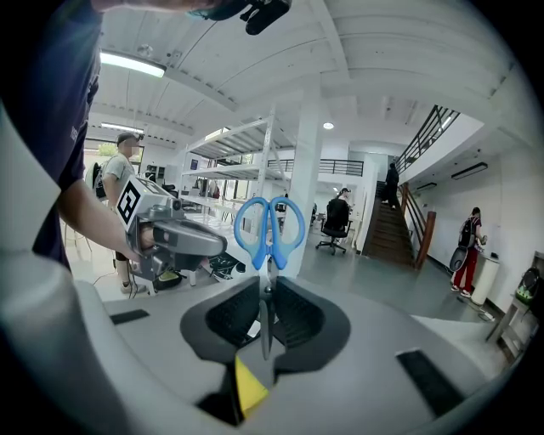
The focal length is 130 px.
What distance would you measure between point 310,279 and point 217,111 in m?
3.35

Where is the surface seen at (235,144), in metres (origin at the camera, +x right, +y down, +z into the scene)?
(-0.490, -0.943, 1.561)

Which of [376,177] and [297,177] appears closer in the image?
[297,177]

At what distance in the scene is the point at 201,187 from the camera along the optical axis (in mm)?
5072

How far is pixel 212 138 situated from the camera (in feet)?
4.63

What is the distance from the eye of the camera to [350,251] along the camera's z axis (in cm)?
268.8

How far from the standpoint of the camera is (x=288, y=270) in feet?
4.65

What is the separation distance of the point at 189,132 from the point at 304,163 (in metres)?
3.49

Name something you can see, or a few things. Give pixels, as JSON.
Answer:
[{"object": "scissors", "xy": [269, 227]}]

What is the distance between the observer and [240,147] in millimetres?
1682

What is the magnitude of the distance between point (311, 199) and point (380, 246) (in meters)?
2.65

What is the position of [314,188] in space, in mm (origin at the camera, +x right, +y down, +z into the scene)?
(459, -285, 1355)

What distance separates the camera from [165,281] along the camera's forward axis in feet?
3.55

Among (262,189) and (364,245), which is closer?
(262,189)

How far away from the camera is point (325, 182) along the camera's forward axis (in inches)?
247.79

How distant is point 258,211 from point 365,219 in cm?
266.0

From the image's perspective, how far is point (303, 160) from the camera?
126.6 centimetres

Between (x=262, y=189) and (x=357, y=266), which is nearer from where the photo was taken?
(x=262, y=189)
